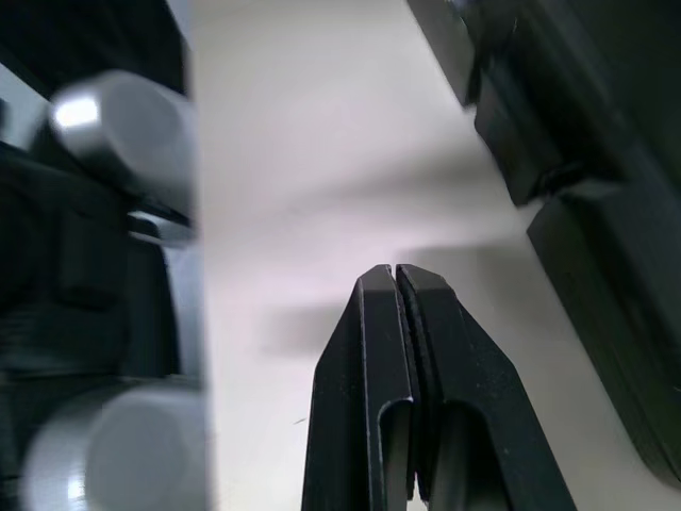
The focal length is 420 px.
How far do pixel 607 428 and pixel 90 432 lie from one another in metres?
0.23

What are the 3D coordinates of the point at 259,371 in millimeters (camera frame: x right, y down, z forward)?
(-21, 32, 117)

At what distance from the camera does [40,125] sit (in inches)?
11.82

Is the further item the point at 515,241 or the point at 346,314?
the point at 515,241

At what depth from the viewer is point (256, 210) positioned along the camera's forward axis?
0.13 m

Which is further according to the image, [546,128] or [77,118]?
[77,118]

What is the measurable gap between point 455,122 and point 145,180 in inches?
10.05

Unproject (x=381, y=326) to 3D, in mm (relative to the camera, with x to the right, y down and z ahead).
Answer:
(7, 12, 69)

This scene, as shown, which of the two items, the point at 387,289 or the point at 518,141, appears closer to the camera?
the point at 387,289

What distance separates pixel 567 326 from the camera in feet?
0.34

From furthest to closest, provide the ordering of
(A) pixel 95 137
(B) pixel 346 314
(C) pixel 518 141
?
(A) pixel 95 137, (C) pixel 518 141, (B) pixel 346 314

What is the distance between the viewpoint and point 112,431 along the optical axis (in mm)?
225

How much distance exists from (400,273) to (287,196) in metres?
0.06

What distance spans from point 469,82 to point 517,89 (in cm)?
2.1

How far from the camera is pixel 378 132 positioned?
135mm

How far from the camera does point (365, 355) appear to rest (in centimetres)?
6.4

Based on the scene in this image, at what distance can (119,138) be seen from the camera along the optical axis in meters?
0.29

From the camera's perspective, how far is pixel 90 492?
0.21 meters

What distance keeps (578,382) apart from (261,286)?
0.09 meters

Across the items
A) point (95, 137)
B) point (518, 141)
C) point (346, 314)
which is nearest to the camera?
point (346, 314)

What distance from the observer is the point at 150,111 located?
12.69 inches

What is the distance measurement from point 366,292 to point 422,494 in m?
0.03

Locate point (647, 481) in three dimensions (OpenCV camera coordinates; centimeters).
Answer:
(6.7, 4.9, 9.0)
